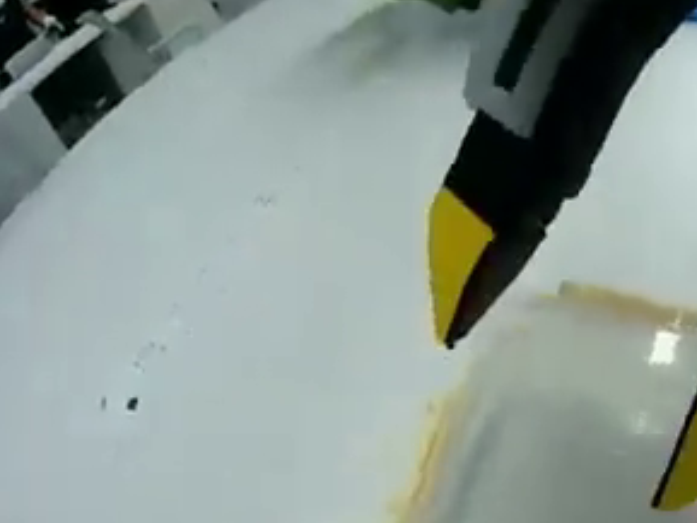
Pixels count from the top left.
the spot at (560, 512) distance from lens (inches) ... 7.7
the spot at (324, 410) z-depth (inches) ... 10.9
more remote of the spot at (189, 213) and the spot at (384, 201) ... spot at (189, 213)
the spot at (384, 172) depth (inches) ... 16.2
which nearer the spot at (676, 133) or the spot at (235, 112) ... spot at (676, 133)
